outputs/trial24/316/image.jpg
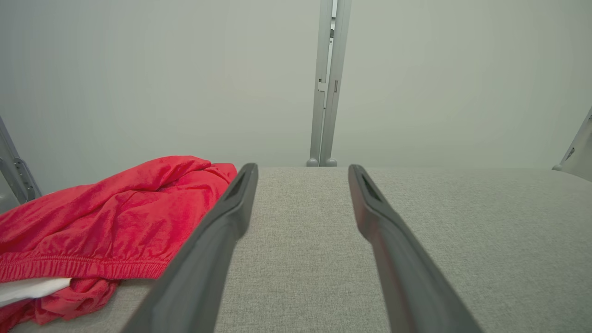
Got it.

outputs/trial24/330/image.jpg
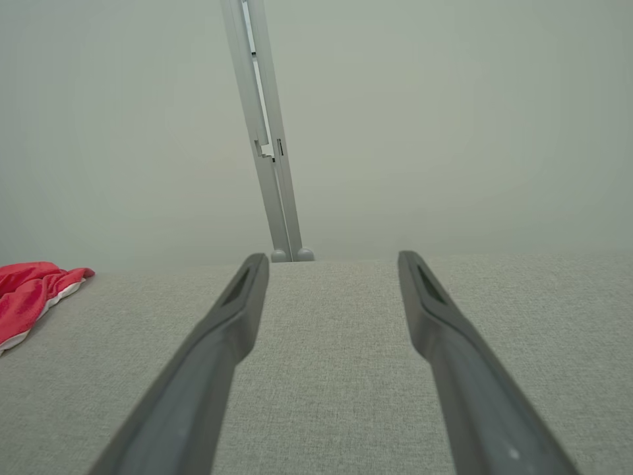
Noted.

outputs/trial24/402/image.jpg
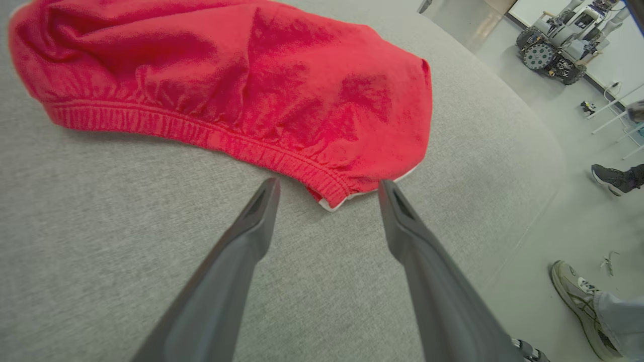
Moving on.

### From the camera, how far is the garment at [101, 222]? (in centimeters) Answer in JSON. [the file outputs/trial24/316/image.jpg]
{"answer_cm": 21.8}

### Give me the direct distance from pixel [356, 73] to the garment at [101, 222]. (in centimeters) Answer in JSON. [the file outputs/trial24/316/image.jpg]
{"answer_cm": 66.7}

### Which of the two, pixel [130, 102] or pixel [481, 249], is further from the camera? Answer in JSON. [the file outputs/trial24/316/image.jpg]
{"answer": "pixel [130, 102]"}

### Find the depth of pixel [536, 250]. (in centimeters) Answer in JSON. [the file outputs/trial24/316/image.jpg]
{"answer_cm": 27.5}

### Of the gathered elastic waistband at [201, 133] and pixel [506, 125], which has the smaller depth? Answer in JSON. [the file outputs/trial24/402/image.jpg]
{"answer": "gathered elastic waistband at [201, 133]"}

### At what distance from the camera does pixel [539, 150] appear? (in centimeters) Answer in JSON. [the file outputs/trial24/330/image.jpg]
{"answer_cm": 61.6}

